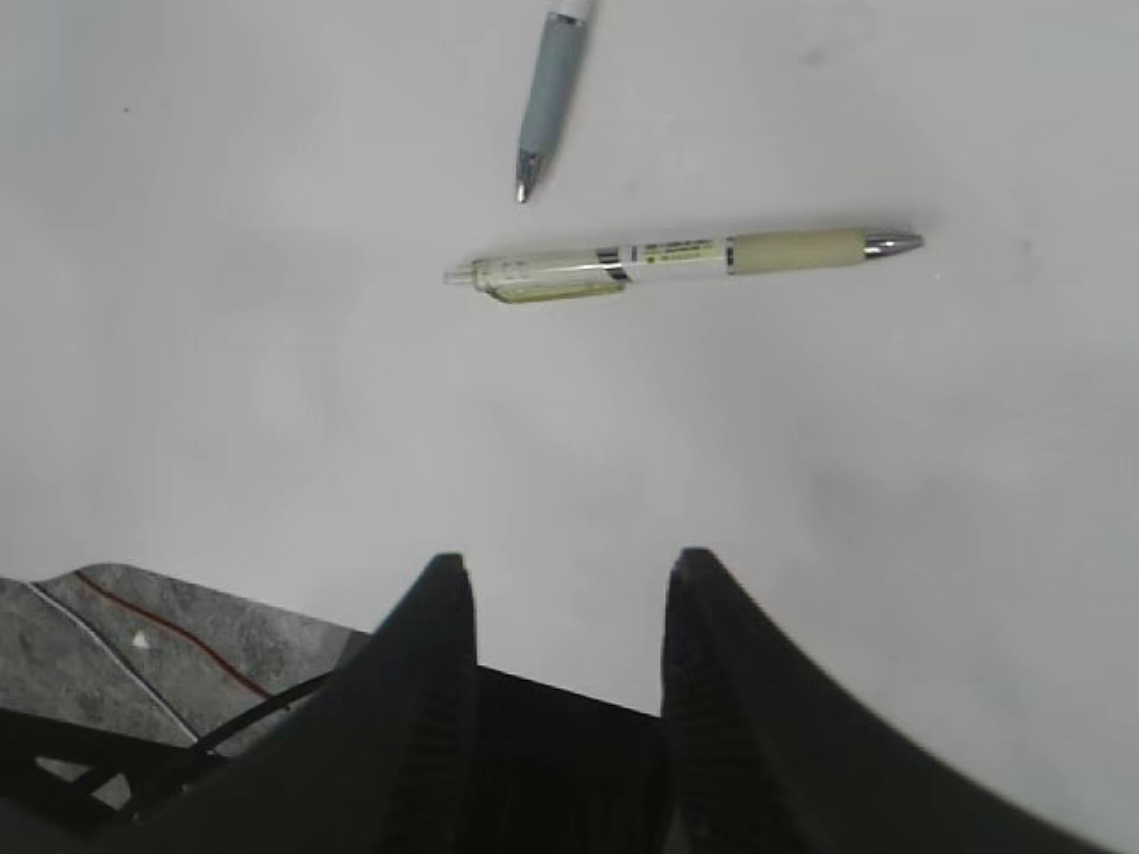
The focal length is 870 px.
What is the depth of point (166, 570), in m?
0.38
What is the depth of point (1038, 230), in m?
0.25
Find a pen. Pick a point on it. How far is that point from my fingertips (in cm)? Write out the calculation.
Where the fingertips would meet: pixel (564, 576), depth ≈ 12.1 cm
Pen: pixel (591, 271), depth ≈ 27.7 cm
Ahead = object depth - fingertip depth = 27.7 - 12.1 = 15.6 cm
Right of the fingertips ≈ 0.7 cm
Down from the fingertips ≈ -6.4 cm
Total distance = √(ahead² + right² + down²) = √(15.6² + 0.7² + (-6.4)²) = 16.9 cm
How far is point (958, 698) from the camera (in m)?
0.30
